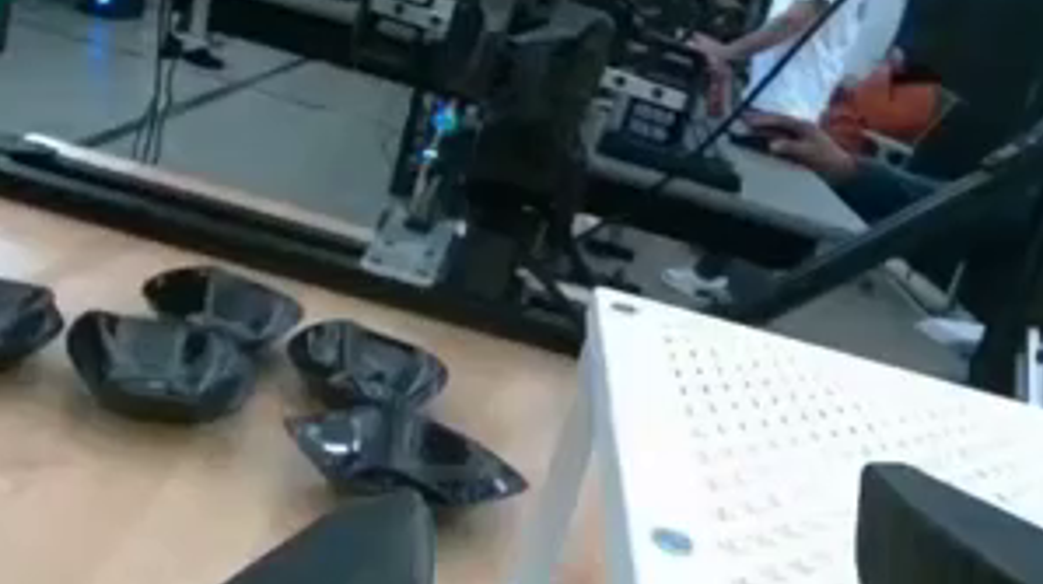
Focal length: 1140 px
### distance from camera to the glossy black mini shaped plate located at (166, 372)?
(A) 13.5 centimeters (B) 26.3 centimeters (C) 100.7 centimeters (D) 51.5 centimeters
(D)

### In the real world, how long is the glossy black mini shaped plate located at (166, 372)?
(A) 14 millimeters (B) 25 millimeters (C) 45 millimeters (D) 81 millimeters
(D)

